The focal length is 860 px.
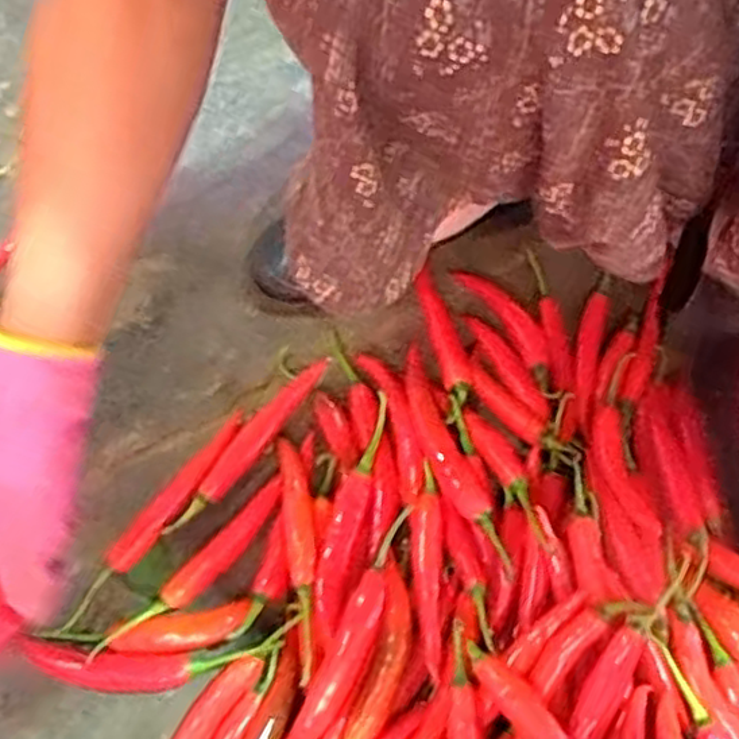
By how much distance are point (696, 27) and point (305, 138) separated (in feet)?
1.64

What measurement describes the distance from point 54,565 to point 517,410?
0.997 feet

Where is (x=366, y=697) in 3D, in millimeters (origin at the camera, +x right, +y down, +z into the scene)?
(-2, 185, 489)

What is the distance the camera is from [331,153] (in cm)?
27.3

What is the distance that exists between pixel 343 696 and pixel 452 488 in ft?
0.45

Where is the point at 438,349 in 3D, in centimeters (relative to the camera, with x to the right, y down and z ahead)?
(4.9, -1.4, 60.1)

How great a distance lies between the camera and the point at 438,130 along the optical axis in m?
0.27

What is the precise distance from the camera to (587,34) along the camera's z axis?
221 millimetres

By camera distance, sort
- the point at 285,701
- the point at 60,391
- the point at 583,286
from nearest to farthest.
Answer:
the point at 60,391 < the point at 285,701 < the point at 583,286

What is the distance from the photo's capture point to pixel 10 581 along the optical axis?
41.9cm

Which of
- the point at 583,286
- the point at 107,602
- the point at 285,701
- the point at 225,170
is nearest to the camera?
the point at 285,701

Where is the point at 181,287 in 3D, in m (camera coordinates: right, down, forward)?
(-0.140, -0.061, 0.650)

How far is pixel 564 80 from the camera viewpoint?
232mm

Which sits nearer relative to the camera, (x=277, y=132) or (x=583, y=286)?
(x=583, y=286)

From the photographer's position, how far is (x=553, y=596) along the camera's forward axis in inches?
19.48

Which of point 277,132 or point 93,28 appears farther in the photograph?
point 277,132

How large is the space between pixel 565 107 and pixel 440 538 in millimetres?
335

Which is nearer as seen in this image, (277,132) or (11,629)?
(11,629)

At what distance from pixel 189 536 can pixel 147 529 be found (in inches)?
1.19

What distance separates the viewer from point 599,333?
0.60 m

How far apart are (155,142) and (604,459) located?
0.32m

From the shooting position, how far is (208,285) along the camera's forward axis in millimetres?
651

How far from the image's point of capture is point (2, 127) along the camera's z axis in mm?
735
